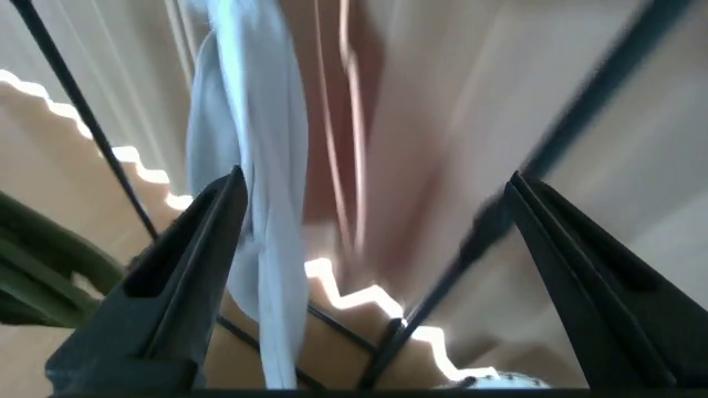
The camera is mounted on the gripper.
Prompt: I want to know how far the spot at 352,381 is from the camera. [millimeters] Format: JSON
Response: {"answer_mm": 977}

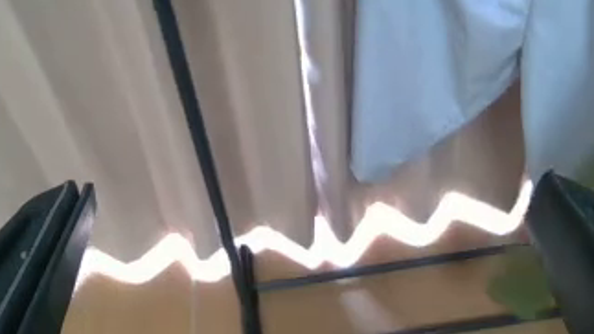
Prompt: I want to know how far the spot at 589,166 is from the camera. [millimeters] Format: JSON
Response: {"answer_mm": 805}

